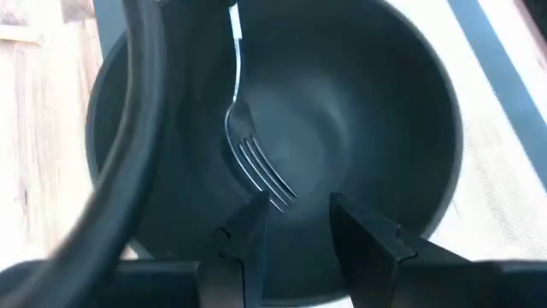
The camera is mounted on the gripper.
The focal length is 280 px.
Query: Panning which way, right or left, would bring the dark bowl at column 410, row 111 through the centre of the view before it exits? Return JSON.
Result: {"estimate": "right"}
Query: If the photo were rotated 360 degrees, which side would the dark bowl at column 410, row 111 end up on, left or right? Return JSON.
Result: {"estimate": "right"}
